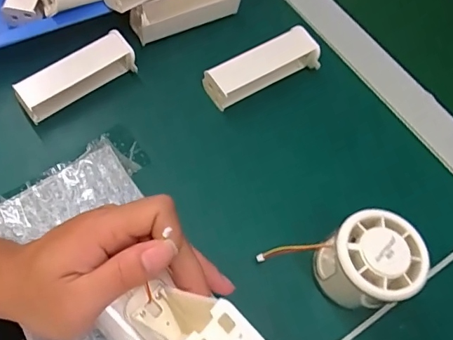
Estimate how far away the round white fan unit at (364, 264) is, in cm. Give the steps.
Edges: (312, 258), (430, 258)
True span ~ 8.1 cm
Apparent span = 430 - 312 = 118 px
Focal length ~ 470 px
Distance = focal length * true span / apparent span = 470 * 8.1 / 118 = 32.3 cm
